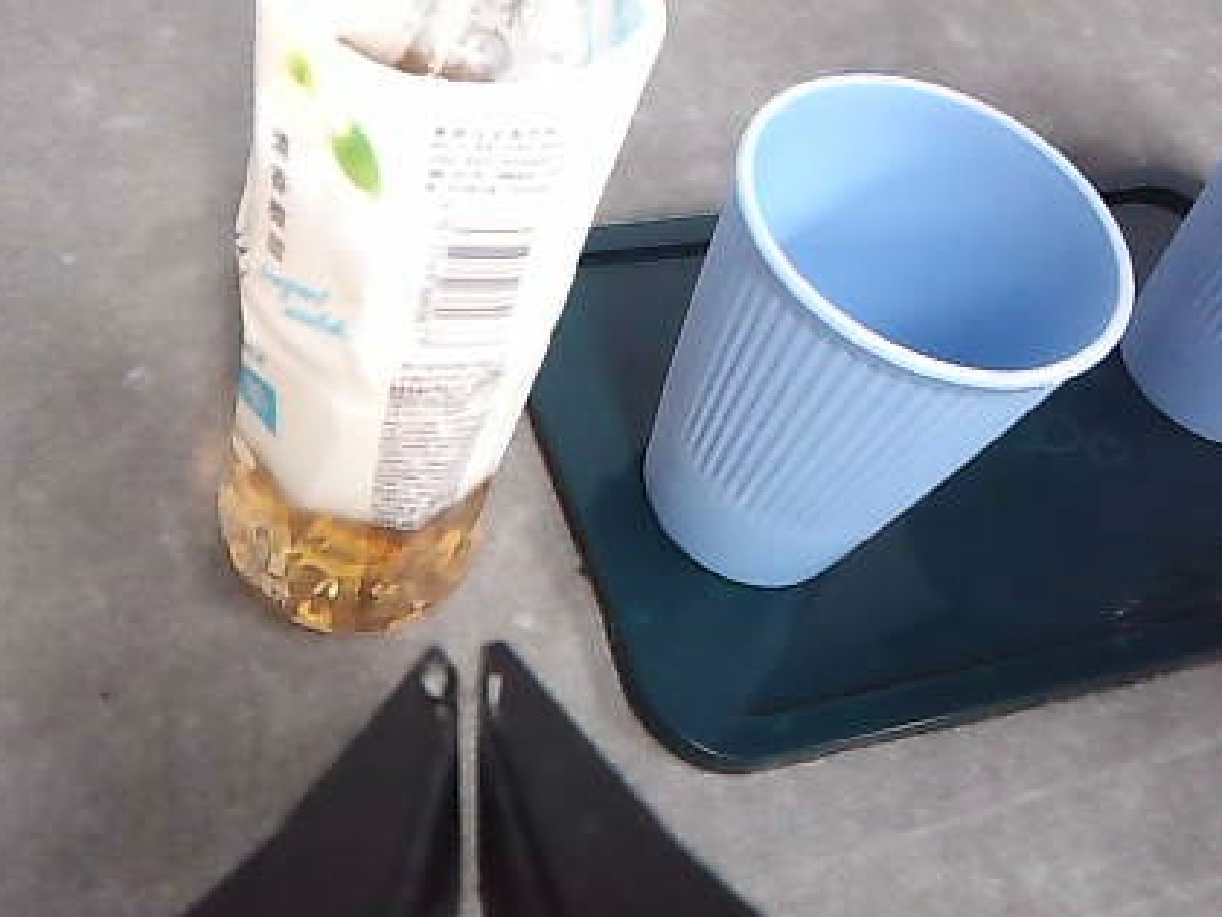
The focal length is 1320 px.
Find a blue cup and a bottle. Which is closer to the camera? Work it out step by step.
Blue cup: pixel (917, 266), depth ≈ 31.4 cm
Bottle: pixel (458, 1), depth ≈ 17.3 cm
Depths: 17.3 < 31.4
Closer: bottle
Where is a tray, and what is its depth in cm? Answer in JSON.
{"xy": [1109, 548], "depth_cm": 35.9}
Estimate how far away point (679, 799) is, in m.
0.302
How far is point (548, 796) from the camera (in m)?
0.092
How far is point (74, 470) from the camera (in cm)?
32.4
